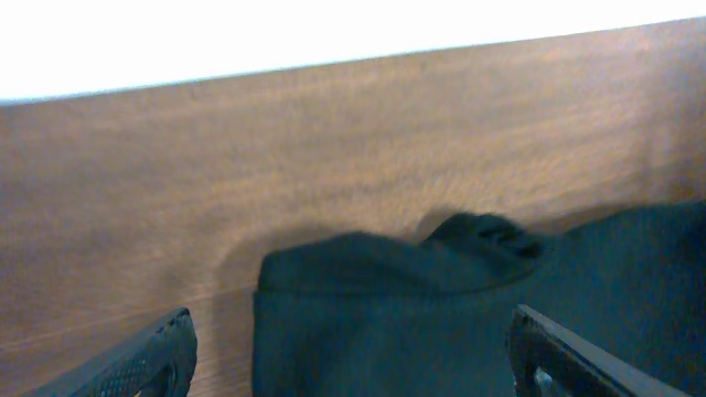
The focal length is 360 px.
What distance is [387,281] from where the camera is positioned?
7.63 inches

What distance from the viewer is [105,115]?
0.222 m

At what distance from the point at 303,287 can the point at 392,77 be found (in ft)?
0.561

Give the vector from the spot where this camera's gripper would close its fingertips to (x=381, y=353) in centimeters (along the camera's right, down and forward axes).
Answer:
(1.5, 4.4, 8.6)

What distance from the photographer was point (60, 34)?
0.191 metres

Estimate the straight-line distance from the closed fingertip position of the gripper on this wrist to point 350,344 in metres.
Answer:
0.093

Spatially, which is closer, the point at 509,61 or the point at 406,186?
the point at 406,186

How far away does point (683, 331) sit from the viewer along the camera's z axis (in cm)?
21.3

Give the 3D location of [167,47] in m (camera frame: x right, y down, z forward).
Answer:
(-0.115, -0.093, 0.218)

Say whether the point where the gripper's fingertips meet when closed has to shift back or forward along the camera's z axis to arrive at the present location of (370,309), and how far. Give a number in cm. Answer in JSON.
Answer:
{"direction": "forward", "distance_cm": 9.3}

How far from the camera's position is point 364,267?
19.5cm

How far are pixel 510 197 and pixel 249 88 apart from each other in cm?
19.3

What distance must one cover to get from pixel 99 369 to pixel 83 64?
217mm

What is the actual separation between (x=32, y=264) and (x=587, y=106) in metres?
0.389

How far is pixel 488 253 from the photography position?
20.3cm

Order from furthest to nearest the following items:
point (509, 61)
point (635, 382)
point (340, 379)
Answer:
point (509, 61), point (340, 379), point (635, 382)

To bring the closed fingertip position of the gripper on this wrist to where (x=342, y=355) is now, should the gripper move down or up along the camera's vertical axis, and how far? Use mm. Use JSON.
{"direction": "down", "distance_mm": 44}

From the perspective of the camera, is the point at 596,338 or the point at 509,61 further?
the point at 509,61

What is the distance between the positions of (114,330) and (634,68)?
0.444m

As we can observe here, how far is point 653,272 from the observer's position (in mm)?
225

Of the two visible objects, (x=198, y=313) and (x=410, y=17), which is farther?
(x=410, y=17)

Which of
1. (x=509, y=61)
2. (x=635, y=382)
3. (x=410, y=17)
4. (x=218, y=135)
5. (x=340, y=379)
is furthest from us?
(x=509, y=61)

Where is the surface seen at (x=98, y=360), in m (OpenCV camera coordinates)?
(-0.047, 0.030, 0.066)

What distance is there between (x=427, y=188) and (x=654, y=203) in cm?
17.4

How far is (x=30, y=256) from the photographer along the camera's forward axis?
0.181 meters

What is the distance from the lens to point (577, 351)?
68 mm

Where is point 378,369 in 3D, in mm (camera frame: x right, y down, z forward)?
(12, 85, 178)
